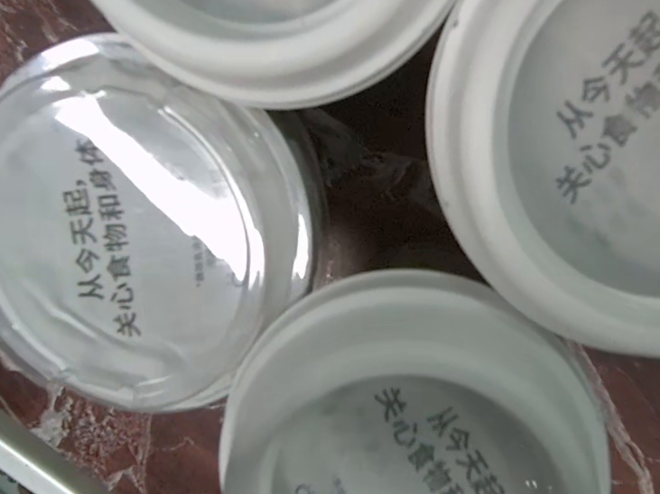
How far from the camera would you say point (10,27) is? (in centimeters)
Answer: Its depth is about 17.9 cm.
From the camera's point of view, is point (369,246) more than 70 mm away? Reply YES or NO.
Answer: YES
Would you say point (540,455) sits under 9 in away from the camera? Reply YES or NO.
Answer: YES
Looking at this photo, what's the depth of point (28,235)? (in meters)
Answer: Somewhere near 0.129 m.
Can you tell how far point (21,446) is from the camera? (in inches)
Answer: Looks like 8.5 in.
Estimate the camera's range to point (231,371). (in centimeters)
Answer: 12.8 cm.
